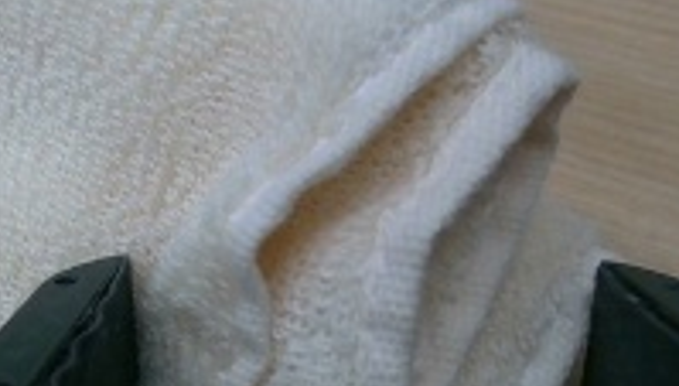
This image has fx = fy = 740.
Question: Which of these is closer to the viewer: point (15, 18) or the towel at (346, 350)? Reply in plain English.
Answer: The towel at (346, 350) is closer.

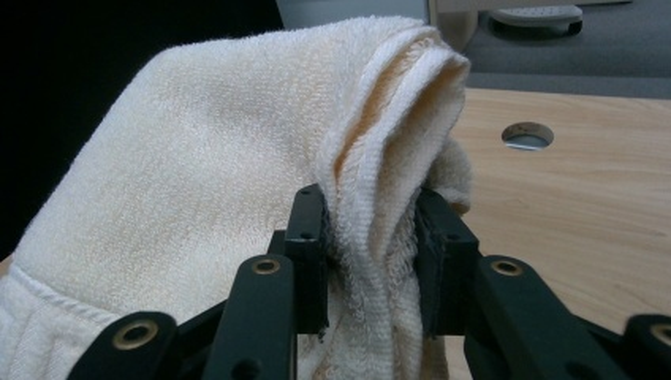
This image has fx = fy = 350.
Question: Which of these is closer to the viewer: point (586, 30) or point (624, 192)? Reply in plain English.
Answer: Point (624, 192) is closer.

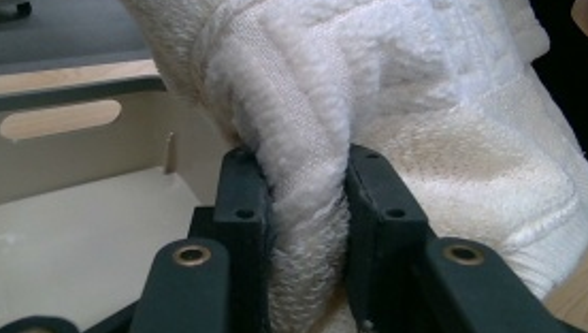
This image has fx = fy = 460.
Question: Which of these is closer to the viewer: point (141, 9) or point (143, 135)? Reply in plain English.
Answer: Point (141, 9) is closer.

